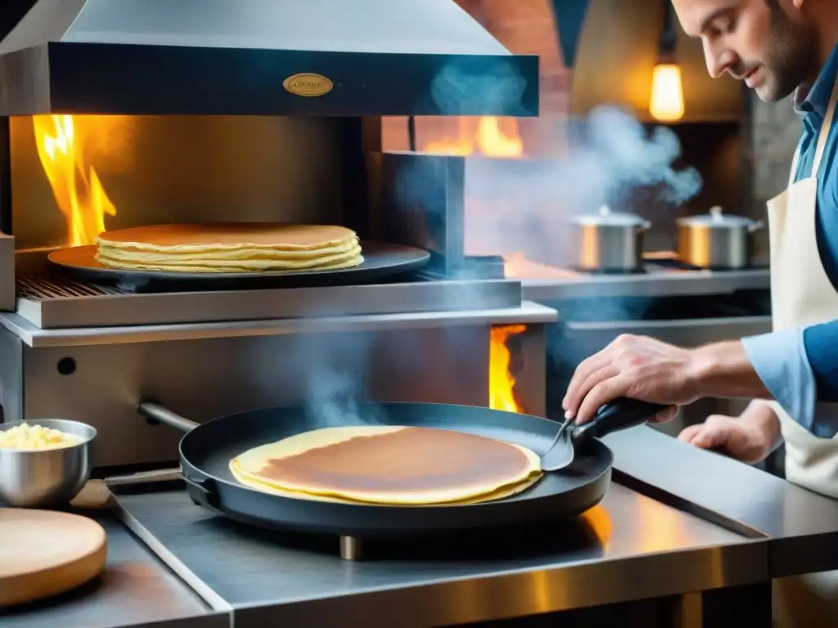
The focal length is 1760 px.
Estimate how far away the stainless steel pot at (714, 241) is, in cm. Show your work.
Opposite edges: (676, 227), (763, 227)
Actual size ~ 18.0 cm
Size in the image = 763 - 676 = 87 px
Depth = focal length * actual size / size in the image = 1760 * 18.0 / 87 = 364.1 cm
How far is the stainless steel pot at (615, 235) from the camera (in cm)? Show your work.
Opposite edges: (571, 225), (651, 225)
Actual size ~ 16.1 cm
Size in the image = 651 - 571 = 80 px
Depth = focal length * actual size / size in the image = 1760 * 16.1 / 80 = 354.2 cm
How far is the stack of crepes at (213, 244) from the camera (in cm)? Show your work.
Opposite edges: (97, 248), (361, 248)
Actual size ~ 31.1 cm
Size in the image = 361 - 97 = 264 px
Depth = focal length * actual size / size in the image = 1760 * 31.1 / 264 = 207.3 cm
